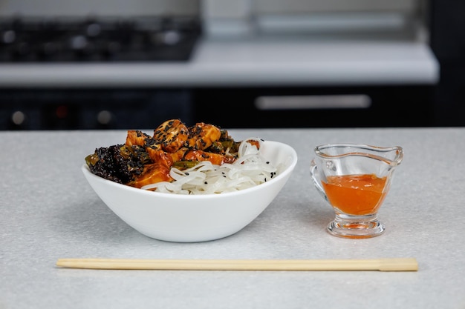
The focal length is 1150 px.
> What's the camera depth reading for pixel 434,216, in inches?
33.3 inches or so.
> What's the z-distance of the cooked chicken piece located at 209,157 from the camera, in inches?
It's 32.1 inches away.
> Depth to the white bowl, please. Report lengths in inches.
Roughly 30.2 inches from the viewpoint.
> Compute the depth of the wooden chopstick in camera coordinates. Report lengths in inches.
I'd estimate 29.8 inches.
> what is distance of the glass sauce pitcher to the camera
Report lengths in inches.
It's 31.7 inches away.
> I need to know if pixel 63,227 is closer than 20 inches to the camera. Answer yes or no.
no
